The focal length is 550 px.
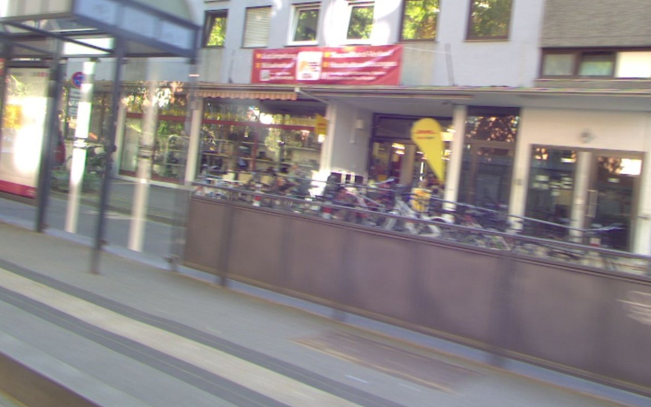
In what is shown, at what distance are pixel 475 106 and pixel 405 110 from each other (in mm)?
2658

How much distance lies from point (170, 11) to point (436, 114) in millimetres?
11188

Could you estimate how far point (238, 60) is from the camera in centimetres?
1858

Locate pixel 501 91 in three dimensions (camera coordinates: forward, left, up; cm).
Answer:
(1161, -380, 233)

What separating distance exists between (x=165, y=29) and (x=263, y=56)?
419 inches

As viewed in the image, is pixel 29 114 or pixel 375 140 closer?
pixel 29 114

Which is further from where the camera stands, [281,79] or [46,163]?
[281,79]

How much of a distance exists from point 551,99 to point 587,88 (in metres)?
1.22

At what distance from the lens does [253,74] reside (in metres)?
16.3

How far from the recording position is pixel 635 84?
11333 millimetres

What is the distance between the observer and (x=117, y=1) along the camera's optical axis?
5.22m

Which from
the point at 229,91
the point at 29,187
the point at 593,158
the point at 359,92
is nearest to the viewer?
the point at 29,187

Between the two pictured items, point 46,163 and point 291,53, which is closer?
point 46,163

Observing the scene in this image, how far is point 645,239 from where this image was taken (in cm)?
1124

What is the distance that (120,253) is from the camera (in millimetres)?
7010

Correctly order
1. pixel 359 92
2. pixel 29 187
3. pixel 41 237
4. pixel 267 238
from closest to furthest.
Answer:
pixel 267 238
pixel 41 237
pixel 29 187
pixel 359 92

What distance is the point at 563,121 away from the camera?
1227 cm

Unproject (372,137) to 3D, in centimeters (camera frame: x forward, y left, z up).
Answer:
(1774, -154, 207)

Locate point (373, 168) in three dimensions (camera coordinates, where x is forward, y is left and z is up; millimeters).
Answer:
(20322, -1779, 1252)

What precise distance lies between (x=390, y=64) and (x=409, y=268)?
9888 mm

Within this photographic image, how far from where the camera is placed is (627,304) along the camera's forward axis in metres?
3.49

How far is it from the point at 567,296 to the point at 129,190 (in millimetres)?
16082

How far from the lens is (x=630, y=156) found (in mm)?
11476
